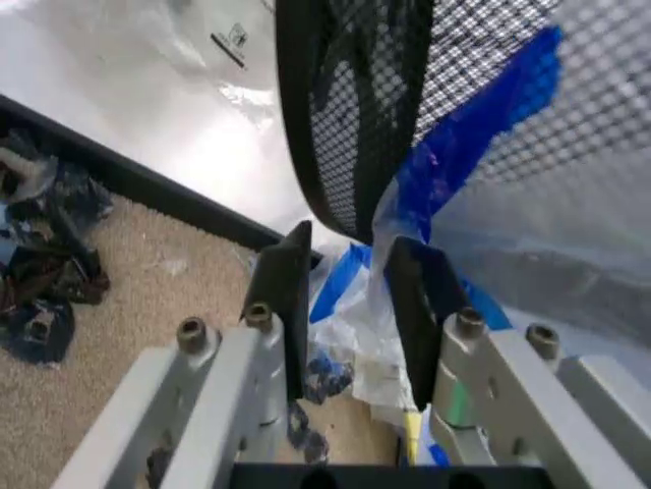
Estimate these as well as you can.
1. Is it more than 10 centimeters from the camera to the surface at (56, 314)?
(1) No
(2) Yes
2
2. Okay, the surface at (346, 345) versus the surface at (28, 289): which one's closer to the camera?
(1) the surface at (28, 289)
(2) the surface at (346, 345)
1
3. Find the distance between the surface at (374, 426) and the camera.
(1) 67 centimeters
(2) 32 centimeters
1
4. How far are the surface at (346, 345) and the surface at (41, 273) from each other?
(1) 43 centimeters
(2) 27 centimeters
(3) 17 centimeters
1
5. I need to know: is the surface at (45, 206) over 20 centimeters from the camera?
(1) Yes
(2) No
1
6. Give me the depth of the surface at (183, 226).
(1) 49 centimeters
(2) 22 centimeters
1
